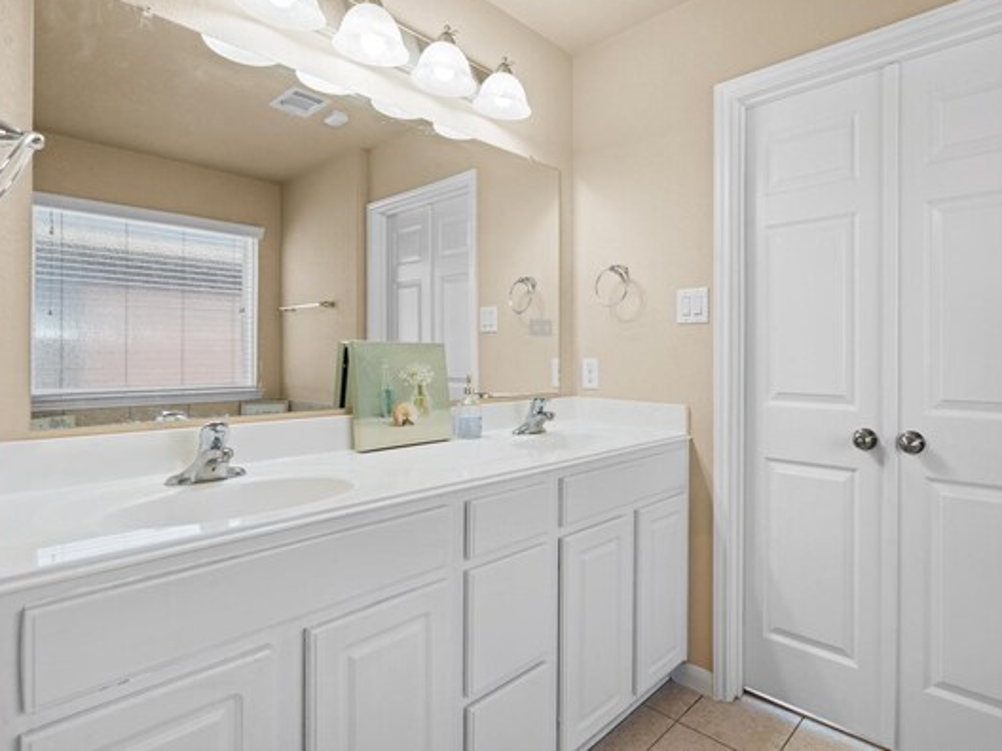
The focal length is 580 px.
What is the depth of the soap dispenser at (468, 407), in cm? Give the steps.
Opposite edges: (468, 375), (468, 439)
Actual size ≈ 20.5 cm
Size in the image = 439 - 375 = 64 px
Depth = focal length · actual size / size in the image = 580 · 20.5 / 64 = 185.8 cm
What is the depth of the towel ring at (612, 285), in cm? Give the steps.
Opposite edges: (614, 264), (614, 307)
Actual size ≈ 16.3 cm
Size in the image = 307 - 264 = 43 px
Depth = focal length · actual size / size in the image = 580 · 16.3 / 43 = 219.9 cm
